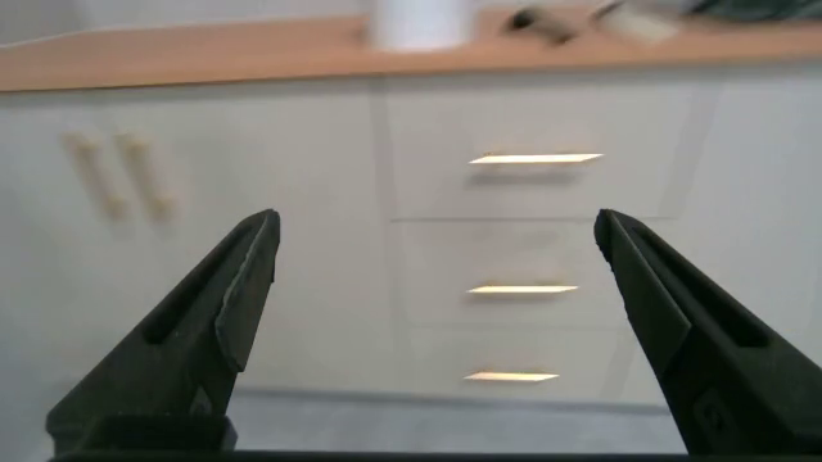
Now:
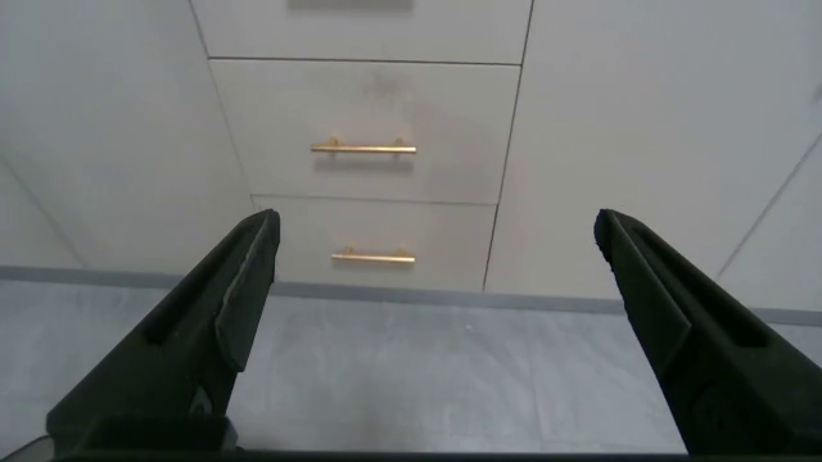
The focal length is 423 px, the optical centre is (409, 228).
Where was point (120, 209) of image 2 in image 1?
[277, 341]
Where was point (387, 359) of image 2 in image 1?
out of view
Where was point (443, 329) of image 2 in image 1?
[575, 439]
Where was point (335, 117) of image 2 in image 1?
[499, 263]
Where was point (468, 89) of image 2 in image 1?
hidden
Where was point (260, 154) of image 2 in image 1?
[423, 293]
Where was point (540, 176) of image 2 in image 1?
hidden
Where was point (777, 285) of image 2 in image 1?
out of view
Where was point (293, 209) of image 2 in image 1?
[441, 336]
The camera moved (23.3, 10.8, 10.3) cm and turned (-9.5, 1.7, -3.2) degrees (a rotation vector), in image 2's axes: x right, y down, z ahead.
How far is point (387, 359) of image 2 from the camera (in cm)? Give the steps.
Match in image 1: out of view, so can't triangulate
Estimated depth: about 80.9 cm
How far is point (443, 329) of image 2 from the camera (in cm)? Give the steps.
Match in image 1: (575, 439)
Lens distortion: small
Without the rotation = (575, 439) rotated by (9.5, -1.7, 3.2) degrees = (541, 363)
Disparity in x = 541 - 443 = 98 px
Pixels from centre = 541 - 409 = 132 px
Depth = (focal length * move right - pixels from centre * move ahead) / disparity = (423 * 23.3 - 132 * 10.3) / 98 = (9855.9 - 1359.6) / 98 = 8496.3 / 98 = 86.7 cm
